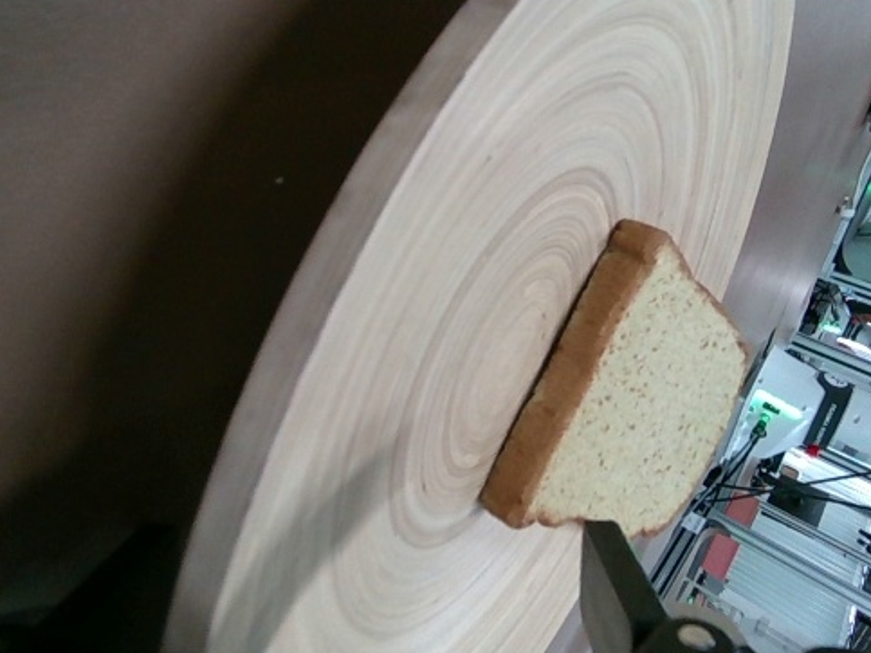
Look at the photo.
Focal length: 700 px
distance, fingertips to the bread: 5 inches
